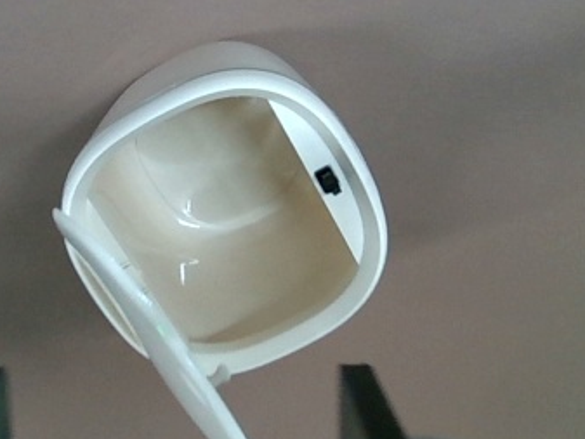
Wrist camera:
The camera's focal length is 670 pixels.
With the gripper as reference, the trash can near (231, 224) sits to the right.
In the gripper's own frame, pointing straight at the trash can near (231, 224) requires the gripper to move down.
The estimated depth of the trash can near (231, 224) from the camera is 40.9 centimetres.
